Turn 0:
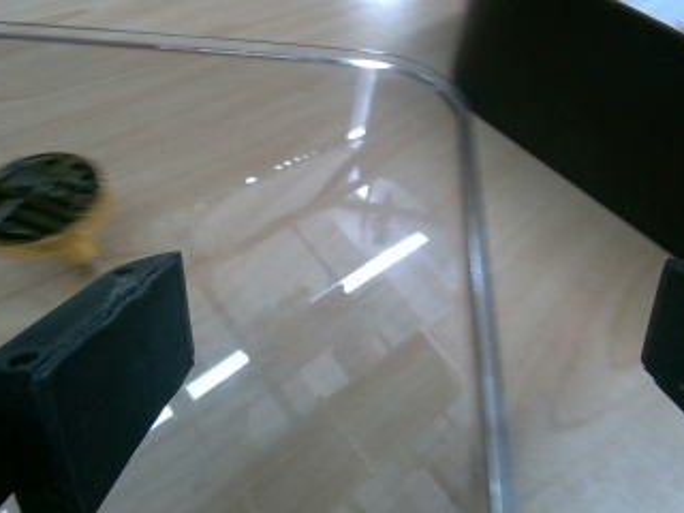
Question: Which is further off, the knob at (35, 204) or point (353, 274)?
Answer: Point (353, 274).

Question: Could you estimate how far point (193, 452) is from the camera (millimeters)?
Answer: 120mm.

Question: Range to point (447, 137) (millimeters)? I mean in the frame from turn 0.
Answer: 189mm.

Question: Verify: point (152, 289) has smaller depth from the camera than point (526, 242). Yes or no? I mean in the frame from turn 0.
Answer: Yes.

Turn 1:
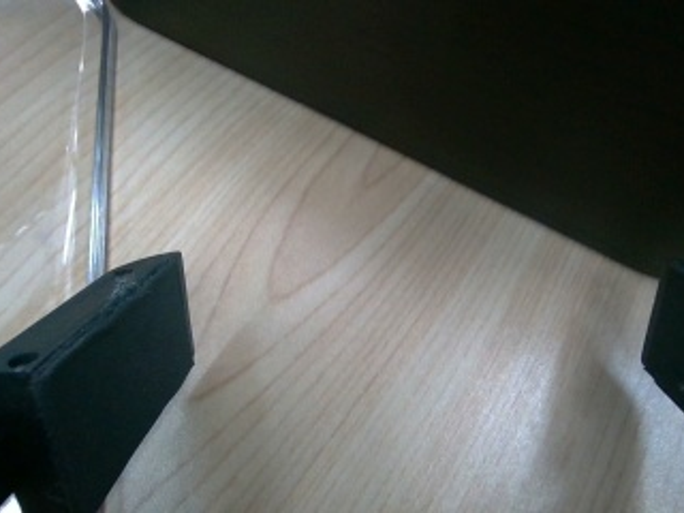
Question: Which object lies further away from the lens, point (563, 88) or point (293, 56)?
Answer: Point (293, 56).

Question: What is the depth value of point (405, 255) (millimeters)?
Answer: 114mm.

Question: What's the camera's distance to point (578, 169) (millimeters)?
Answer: 95mm.

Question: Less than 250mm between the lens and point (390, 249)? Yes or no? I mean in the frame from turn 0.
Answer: Yes.

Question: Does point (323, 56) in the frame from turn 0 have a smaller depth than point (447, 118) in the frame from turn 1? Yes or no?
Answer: No.

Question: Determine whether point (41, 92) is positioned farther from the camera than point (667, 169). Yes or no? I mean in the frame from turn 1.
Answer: Yes.

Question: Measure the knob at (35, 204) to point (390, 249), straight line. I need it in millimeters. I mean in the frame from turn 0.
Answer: 101mm.

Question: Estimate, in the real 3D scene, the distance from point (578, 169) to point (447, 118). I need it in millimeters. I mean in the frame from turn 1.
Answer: 31mm.

